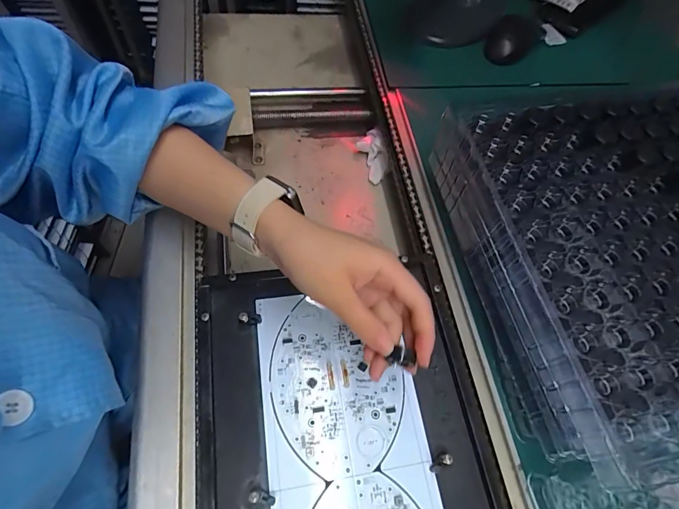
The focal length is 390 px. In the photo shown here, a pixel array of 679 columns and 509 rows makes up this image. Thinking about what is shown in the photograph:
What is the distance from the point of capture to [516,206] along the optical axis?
0.30 metres

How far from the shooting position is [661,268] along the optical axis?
0.938 ft

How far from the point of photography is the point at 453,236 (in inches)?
15.66

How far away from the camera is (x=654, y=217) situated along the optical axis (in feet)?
1.02

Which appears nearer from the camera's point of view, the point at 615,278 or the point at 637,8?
the point at 615,278

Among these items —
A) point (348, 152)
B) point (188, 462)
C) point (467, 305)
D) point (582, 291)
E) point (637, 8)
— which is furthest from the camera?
point (637, 8)

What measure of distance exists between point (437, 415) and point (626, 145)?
284mm

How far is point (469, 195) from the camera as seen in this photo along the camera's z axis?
0.35m

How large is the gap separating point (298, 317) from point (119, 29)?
129.2cm

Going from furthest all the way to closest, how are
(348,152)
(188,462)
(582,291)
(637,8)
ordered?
(637,8) > (348,152) > (188,462) > (582,291)

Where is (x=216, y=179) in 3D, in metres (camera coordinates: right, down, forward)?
(-0.096, -0.059, 0.302)

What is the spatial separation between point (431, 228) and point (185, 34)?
16.49 inches

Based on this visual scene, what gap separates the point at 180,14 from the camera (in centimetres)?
54.2

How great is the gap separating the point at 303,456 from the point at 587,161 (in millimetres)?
340

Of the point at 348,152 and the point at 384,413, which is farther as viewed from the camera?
the point at 348,152

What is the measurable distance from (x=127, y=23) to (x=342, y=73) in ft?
2.96

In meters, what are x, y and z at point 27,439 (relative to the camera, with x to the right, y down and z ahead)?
(-0.177, 0.105, 0.221)

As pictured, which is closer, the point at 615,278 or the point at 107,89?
the point at 615,278

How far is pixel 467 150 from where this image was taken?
339mm

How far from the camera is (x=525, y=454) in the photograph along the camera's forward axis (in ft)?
1.06

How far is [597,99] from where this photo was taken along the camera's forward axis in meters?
0.36

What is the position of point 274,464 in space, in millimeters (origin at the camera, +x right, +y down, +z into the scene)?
(-52, 168, 311)

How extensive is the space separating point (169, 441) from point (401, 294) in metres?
0.22
